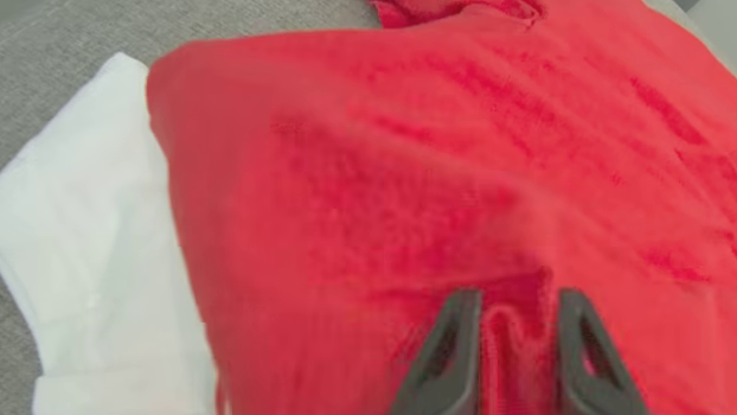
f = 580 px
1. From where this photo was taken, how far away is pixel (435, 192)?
around 133 mm
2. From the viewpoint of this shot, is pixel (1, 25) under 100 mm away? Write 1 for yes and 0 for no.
0
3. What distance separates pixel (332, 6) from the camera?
around 204 mm
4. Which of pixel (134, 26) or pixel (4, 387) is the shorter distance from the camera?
pixel (4, 387)
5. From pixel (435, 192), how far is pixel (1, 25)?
around 132 mm
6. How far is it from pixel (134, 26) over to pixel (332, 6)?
around 59 mm
